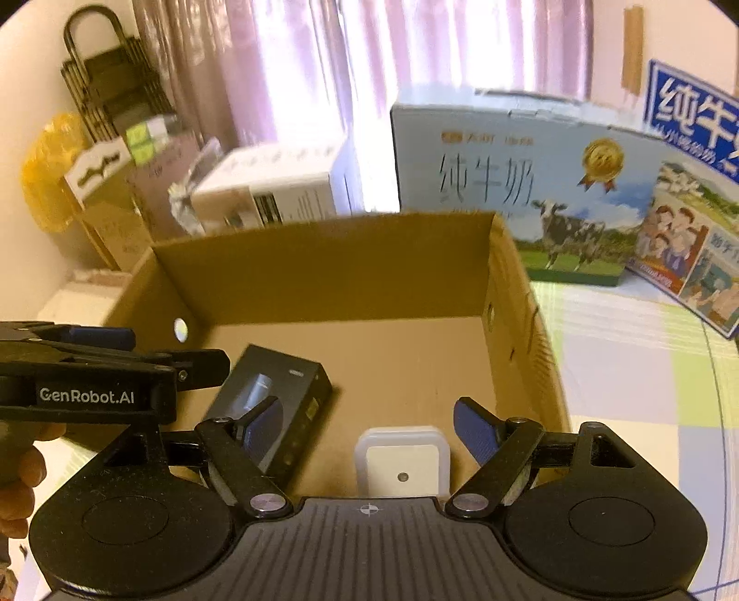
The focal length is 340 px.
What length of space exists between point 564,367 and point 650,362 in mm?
112

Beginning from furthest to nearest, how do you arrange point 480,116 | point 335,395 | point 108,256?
point 108,256 → point 335,395 → point 480,116

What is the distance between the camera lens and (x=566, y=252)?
33.0cm

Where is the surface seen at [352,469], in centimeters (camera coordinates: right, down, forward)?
(-1.4, 12.1, 26.3)

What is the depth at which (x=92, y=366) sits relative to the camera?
0.258 ft

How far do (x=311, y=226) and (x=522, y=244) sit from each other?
0.218m

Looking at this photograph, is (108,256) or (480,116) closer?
(480,116)

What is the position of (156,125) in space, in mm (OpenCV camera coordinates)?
(-771, -705, 928)

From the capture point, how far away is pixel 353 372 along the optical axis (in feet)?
1.069

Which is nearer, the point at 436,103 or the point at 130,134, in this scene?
the point at 436,103

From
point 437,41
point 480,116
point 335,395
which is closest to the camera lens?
point 480,116

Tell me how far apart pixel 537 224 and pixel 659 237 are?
0.181 metres

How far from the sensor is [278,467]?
24.0cm

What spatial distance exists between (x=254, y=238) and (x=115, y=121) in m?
1.539

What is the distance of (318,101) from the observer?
3.751 ft

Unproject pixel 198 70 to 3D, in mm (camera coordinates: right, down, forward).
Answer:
(-762, -1109, 1102)

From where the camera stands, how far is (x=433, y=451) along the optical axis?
0.697ft

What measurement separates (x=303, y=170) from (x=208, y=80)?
135.5cm

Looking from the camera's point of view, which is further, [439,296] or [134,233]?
[134,233]

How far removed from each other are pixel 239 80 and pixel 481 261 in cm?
140.9

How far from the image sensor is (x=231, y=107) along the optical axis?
3.994 ft

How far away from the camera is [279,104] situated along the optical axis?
1.179 m

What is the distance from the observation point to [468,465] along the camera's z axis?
24.7 centimetres
